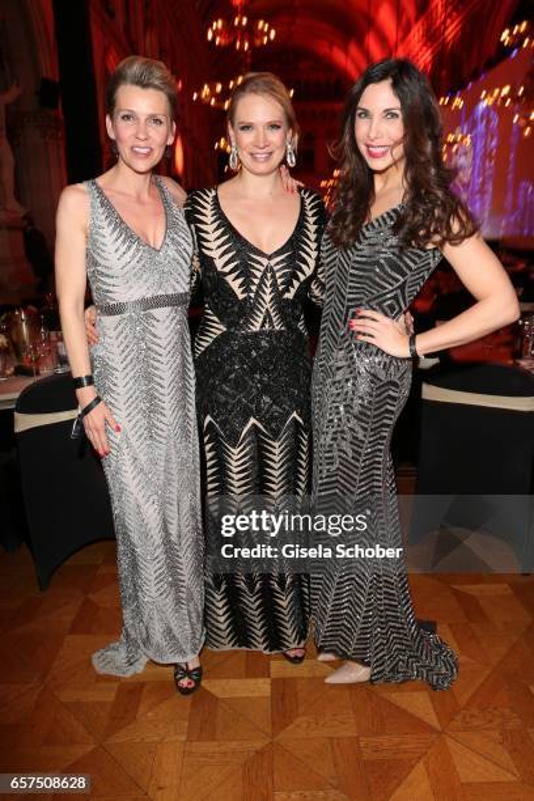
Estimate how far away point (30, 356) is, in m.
3.13
